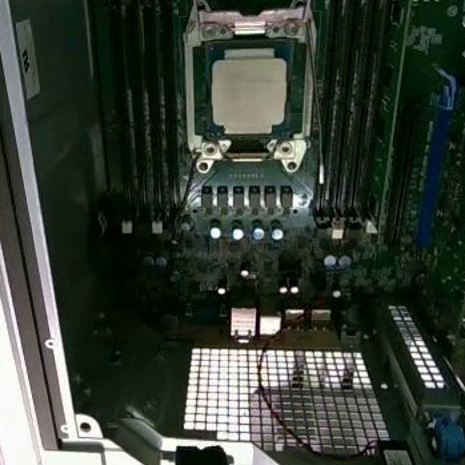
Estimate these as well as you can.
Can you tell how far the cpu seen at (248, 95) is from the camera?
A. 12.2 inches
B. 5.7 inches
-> A
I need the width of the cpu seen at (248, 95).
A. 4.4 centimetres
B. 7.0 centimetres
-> A
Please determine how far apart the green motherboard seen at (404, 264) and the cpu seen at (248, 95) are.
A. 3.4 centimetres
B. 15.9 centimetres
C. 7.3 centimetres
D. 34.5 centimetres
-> B
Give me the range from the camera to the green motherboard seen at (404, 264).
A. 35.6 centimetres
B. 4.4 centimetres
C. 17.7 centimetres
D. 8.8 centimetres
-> A
